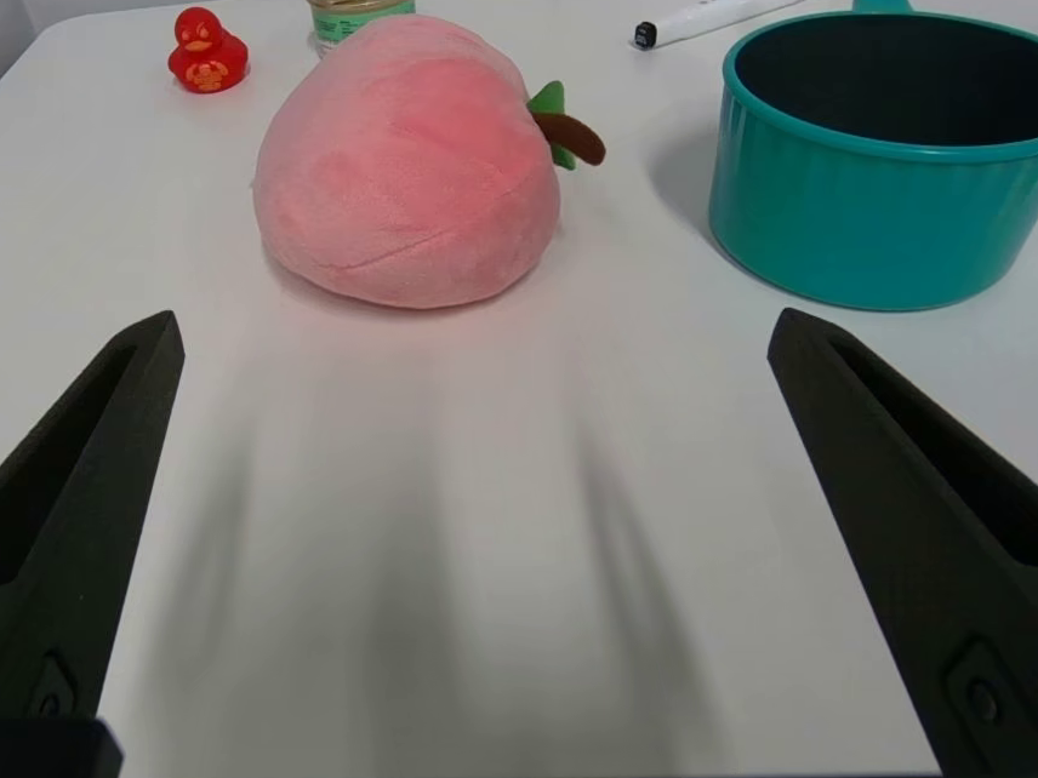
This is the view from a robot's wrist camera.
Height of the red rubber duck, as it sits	1.4 inches
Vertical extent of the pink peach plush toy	3.3 inches
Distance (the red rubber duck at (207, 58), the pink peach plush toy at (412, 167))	10.3 inches
